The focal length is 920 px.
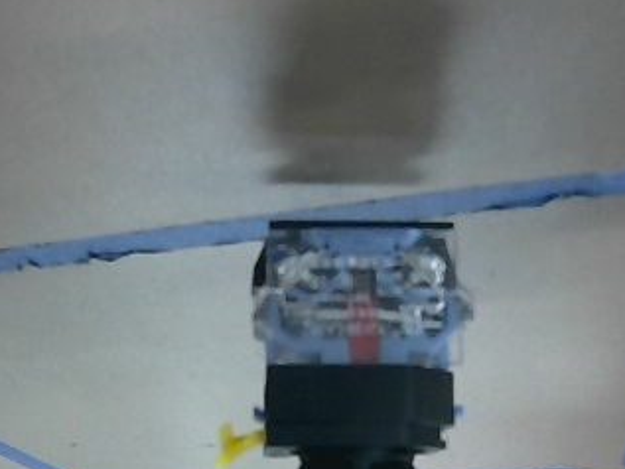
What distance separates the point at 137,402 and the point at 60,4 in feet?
0.615

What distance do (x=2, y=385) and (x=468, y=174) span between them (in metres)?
0.172

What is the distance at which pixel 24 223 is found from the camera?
191mm

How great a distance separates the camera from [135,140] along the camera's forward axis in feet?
0.543

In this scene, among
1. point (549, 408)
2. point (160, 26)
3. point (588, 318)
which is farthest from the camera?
point (549, 408)

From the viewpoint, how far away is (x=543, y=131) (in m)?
0.165

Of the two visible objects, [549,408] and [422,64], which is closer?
[422,64]

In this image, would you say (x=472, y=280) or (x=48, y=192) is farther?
(x=472, y=280)

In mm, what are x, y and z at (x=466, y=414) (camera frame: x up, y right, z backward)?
(-62, 53, -315)

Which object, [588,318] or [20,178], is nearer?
[20,178]

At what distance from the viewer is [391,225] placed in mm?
159

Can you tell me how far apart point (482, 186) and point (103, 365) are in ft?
0.447

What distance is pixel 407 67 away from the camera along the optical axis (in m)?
0.149

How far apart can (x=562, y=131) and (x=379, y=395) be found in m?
0.058

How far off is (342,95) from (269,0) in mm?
25

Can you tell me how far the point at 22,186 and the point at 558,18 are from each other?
102 millimetres

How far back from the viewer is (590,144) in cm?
16.9

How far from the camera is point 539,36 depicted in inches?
5.61

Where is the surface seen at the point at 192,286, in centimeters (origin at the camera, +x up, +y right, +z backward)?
(-1.3, -2.9, -22.0)

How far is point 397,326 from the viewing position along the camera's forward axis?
151 millimetres

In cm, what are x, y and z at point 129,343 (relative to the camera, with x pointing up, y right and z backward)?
(-3.0, -5.0, -25.1)

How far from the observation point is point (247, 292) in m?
0.223

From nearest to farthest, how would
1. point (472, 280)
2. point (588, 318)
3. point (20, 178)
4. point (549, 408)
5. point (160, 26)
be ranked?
point (160, 26) → point (20, 178) → point (472, 280) → point (588, 318) → point (549, 408)
